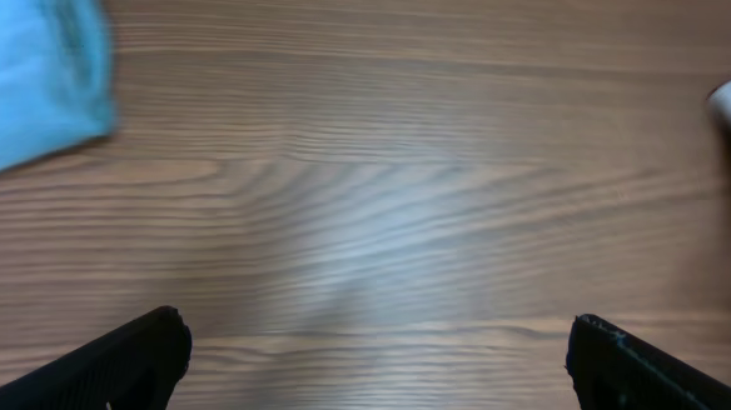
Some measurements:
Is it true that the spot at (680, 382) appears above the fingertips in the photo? No.
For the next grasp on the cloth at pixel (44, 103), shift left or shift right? Left.
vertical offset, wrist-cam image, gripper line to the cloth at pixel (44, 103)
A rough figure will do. Target offset 1 centimeter up.
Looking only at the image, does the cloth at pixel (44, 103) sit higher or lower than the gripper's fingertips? The cloth at pixel (44, 103) is higher in the image.
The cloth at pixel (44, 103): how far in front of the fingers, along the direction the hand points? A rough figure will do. Around 17 centimeters forward.
